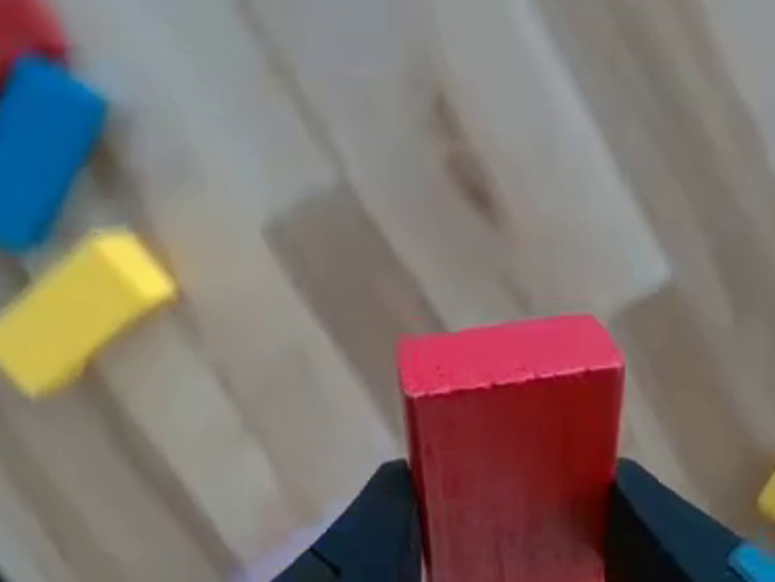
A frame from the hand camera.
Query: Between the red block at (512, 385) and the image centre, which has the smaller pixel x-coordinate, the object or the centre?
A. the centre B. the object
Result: A
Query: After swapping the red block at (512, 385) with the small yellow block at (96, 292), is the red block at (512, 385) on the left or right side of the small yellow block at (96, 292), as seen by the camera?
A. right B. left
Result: B
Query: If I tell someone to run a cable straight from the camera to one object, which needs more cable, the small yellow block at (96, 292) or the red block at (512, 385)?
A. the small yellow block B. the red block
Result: A
